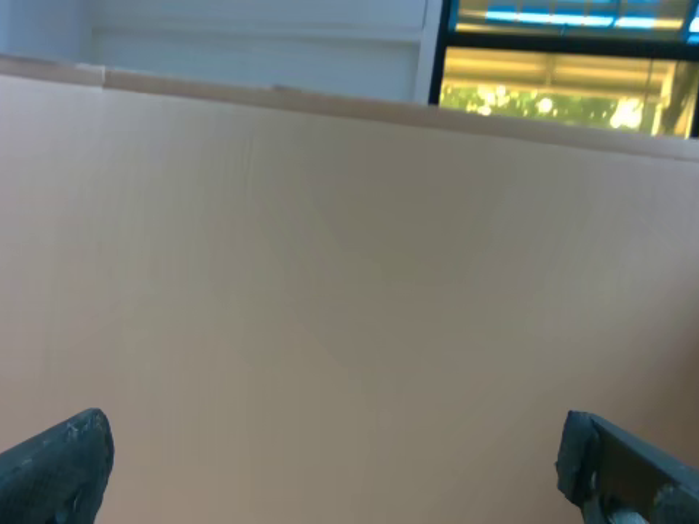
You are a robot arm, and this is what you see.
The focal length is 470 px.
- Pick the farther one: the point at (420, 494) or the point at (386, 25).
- The point at (386, 25)
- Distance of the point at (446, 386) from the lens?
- 28.2 in
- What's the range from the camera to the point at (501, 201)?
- 27.6 in
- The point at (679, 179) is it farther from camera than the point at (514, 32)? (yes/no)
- No
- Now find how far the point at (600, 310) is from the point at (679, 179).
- 8.4 in
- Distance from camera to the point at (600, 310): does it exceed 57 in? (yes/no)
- No
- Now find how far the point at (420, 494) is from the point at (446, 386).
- 6.8 in
